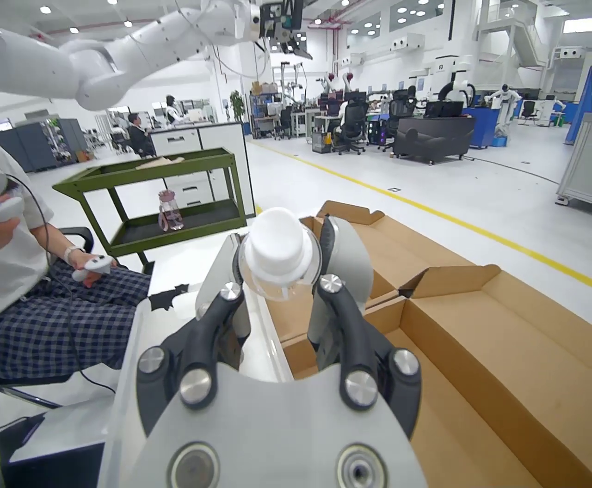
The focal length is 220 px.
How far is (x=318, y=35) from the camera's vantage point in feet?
20.197

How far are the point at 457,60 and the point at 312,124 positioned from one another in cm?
308.7

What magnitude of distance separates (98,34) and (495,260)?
8.564 meters

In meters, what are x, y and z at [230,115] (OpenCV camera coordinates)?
(-1.657, -3.424, 6.289)

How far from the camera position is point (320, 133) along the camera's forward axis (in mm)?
4872

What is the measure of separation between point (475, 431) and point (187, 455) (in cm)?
36.4

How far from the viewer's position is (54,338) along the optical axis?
482 millimetres

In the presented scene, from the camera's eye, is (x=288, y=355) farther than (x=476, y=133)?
No

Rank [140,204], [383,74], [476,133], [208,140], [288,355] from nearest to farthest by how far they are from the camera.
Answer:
1. [288,355]
2. [208,140]
3. [140,204]
4. [476,133]
5. [383,74]

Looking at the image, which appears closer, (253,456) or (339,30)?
(253,456)

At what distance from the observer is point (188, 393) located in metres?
0.054

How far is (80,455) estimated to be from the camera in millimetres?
427

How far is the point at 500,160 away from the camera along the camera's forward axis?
3.580 metres

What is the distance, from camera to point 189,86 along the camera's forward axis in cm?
594.8

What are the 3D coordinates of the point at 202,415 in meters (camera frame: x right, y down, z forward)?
(-0.021, 0.044, 0.052)

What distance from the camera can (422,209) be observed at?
208.9 cm

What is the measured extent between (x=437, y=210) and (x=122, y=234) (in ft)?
8.111

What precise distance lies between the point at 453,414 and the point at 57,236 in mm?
1008

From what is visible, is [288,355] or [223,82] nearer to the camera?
[288,355]

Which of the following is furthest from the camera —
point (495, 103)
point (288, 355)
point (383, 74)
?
point (383, 74)

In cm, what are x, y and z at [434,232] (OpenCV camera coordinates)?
(116.3, -2.0, 170.8)

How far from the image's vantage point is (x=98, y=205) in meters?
2.931

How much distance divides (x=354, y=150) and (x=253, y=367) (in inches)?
200.22
